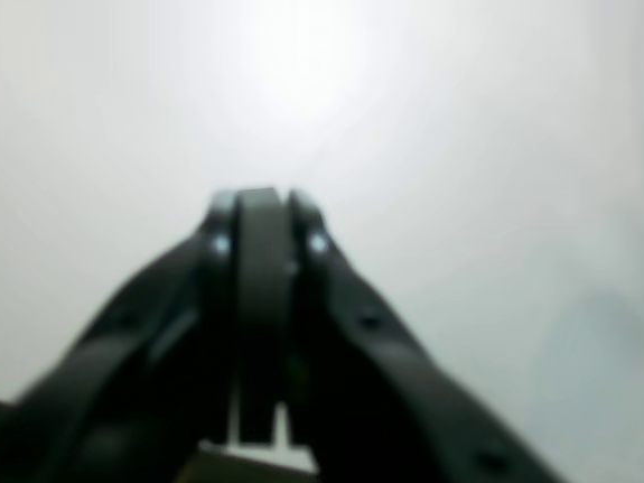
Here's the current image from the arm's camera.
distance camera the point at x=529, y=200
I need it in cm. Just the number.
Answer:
21.6
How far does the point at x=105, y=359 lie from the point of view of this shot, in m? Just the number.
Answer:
0.074
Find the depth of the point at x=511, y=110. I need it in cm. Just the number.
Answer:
22.6
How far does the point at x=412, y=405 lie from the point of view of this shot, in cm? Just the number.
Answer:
7.0
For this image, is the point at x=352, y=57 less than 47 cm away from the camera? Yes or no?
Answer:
yes
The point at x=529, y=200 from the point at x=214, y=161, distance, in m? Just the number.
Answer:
0.108
